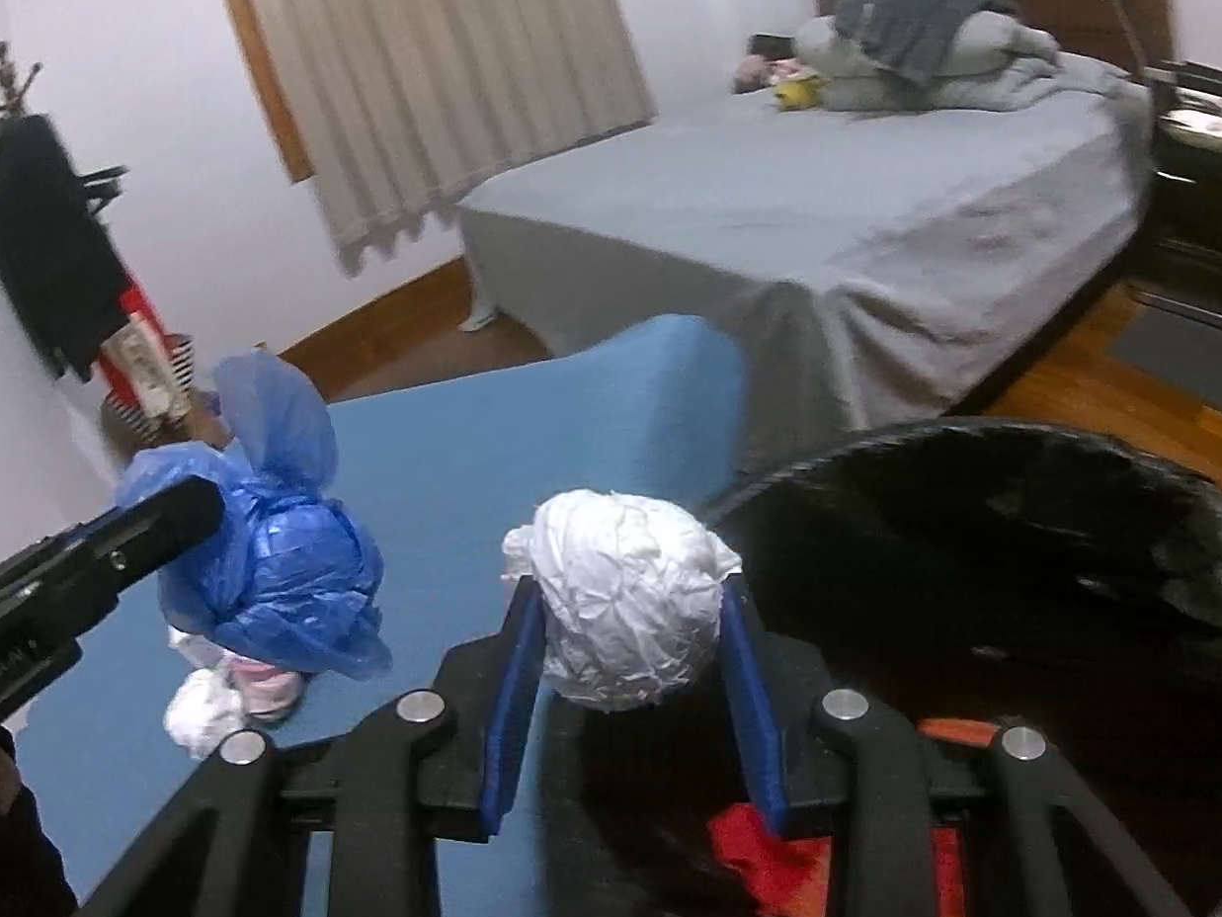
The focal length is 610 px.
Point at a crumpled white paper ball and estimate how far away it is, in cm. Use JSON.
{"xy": [626, 603], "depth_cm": 10.8}
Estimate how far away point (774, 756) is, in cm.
7.1
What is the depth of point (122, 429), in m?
1.520
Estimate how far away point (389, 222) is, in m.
2.306
